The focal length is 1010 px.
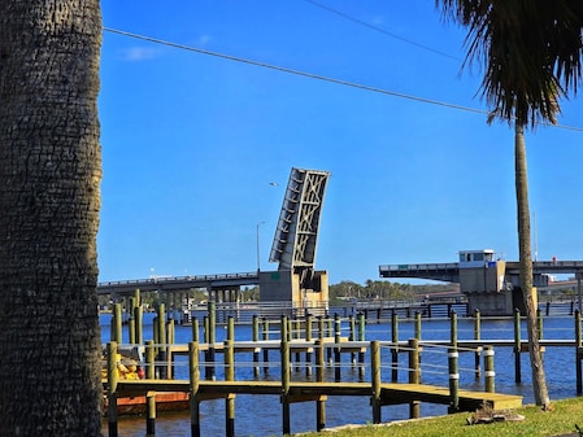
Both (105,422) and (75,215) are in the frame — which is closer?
(75,215)

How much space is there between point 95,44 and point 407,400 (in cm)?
1509

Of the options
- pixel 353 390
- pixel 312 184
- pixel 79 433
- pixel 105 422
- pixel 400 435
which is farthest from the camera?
pixel 312 184

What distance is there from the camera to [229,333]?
34.4 meters

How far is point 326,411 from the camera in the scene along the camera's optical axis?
26224 millimetres

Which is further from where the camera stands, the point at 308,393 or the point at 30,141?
the point at 308,393

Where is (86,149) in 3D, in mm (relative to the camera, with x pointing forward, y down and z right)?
(4930, -336, -1002)

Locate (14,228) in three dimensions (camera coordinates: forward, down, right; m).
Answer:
(4.75, 0.05, -1.30)

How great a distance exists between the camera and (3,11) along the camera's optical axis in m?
5.02

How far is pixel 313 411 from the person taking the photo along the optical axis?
26627 millimetres

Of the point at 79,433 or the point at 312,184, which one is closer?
the point at 79,433

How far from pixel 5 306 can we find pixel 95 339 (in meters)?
0.44

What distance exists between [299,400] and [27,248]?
1683cm

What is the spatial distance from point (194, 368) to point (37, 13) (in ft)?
51.3

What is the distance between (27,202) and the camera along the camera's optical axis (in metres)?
4.75

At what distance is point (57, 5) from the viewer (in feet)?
16.3

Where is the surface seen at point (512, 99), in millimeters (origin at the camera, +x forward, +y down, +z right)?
(7521, -886, 1636)

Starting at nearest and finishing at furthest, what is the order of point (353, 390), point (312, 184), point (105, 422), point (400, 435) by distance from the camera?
1. point (400, 435)
2. point (353, 390)
3. point (105, 422)
4. point (312, 184)

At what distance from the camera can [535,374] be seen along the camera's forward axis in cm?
1686

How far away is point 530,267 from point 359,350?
23032 millimetres

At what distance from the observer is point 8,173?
4.82 metres

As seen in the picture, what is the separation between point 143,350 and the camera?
111 feet

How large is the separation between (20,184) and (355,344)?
17.6 meters
